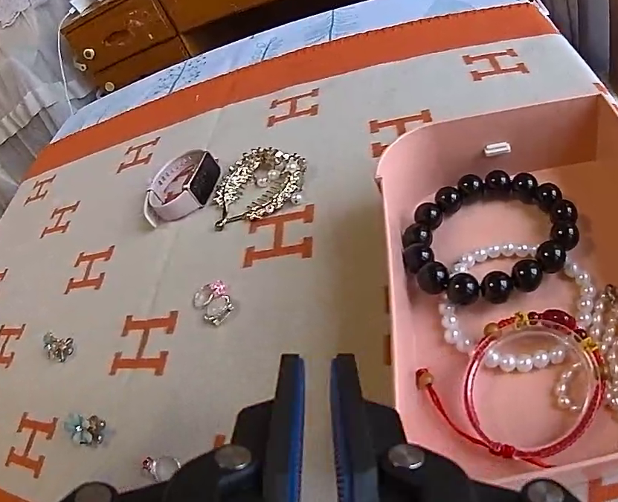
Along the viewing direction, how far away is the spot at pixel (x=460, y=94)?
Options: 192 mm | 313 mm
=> 313 mm
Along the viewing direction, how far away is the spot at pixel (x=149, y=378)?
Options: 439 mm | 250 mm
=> 250 mm
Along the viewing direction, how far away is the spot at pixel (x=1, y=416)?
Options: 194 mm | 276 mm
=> 276 mm
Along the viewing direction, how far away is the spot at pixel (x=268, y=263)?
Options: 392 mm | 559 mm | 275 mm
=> 275 mm
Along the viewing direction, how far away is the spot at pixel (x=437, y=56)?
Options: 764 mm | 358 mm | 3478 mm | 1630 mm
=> 358 mm
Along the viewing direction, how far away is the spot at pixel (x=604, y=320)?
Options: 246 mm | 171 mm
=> 171 mm
